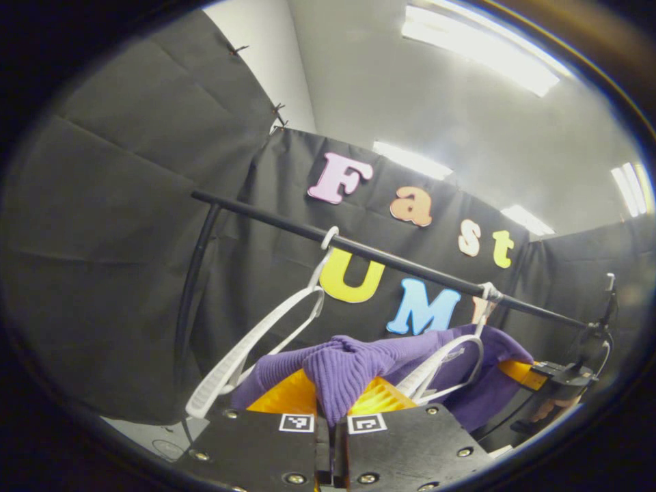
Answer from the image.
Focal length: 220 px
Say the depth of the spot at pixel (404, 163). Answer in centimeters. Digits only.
127.6
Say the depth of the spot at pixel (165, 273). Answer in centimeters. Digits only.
69.6
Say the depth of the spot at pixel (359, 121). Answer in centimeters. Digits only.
255.1
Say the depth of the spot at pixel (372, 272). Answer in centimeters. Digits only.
106.8
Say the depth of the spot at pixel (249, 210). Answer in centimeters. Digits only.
33.2
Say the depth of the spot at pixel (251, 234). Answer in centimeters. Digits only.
99.1
